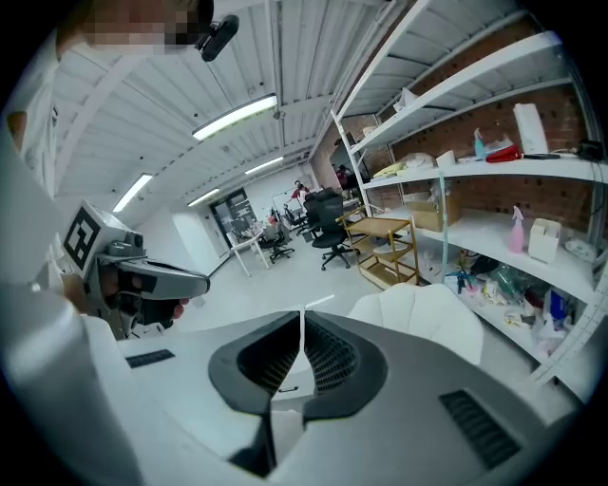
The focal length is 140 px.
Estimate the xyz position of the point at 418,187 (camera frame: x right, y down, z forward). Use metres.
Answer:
(1.452, -0.682, 1.468)

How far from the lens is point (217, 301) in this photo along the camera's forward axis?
2575 mm

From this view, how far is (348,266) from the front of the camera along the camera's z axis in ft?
6.698

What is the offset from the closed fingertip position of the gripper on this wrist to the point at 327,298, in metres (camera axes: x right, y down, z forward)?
(0.298, 0.638, 1.556)

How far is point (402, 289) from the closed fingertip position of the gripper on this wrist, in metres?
0.834

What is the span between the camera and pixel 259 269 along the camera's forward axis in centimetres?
343.7

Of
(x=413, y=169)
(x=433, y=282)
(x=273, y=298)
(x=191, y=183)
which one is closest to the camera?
(x=413, y=169)

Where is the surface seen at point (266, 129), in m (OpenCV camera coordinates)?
(-0.840, -2.571, 2.764)

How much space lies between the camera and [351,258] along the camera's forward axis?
7.382ft

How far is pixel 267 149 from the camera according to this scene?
3.852 m

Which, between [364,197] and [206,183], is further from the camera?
[206,183]

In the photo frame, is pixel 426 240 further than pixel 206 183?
No

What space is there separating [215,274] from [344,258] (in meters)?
4.410

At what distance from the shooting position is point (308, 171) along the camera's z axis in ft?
15.956

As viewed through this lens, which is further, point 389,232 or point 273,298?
point 273,298

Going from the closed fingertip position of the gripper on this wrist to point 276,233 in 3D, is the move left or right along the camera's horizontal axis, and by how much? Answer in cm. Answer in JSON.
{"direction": "left", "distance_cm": 61.6}

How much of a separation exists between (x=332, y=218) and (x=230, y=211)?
12.665ft

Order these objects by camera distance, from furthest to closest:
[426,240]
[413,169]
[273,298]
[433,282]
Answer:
[273,298]
[426,240]
[433,282]
[413,169]

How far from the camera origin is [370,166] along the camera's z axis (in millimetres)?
2240

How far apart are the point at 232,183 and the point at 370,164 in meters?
4.246

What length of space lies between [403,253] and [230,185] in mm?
5106

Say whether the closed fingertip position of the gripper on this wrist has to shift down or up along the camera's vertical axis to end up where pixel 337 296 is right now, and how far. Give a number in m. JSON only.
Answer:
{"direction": "down", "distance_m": 0.602}

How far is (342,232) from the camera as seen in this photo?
2.106 meters

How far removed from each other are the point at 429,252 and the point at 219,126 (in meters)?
3.073

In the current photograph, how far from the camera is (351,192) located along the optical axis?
303.8 centimetres

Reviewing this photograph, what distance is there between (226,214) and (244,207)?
0.704 metres

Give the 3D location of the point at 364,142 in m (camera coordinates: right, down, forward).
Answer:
(0.597, -0.965, 1.184)
